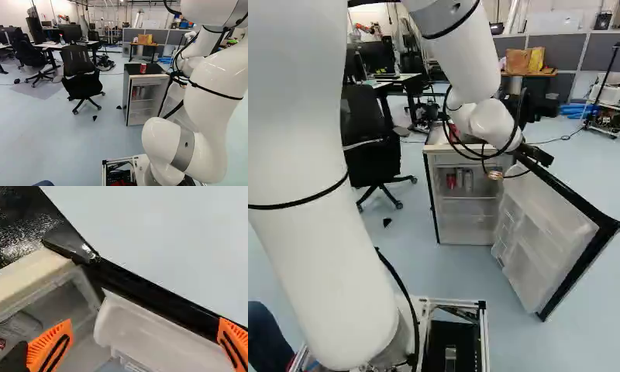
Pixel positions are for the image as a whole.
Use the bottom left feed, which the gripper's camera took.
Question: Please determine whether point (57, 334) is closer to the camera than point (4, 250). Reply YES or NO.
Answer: YES

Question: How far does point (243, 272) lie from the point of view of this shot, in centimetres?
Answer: 115.2

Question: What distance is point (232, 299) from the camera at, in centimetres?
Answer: 106.4

